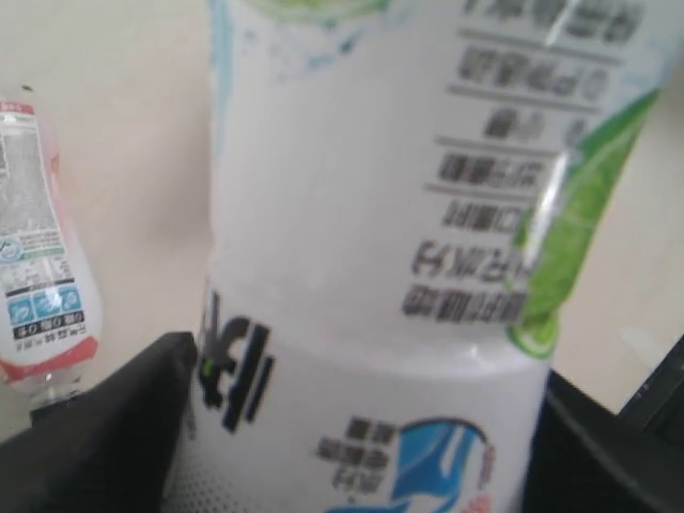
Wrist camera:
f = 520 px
distance camera to the red-label bottle at (37, 258)	0.29 metres
camera range to the large lime-label bottle at (385, 246)	0.06 metres
nearer to lens (pixel (248, 480) / pixel (62, 104))	pixel (248, 480)
pixel (44, 175) range from camera	0.31 metres
farther from lens, pixel (546, 420) or pixel (606, 321)	pixel (606, 321)
pixel (231, 484) distance from lens	0.07 metres
the red-label bottle at (37, 258) distance from the large lime-label bottle at (385, 246)	0.29 metres
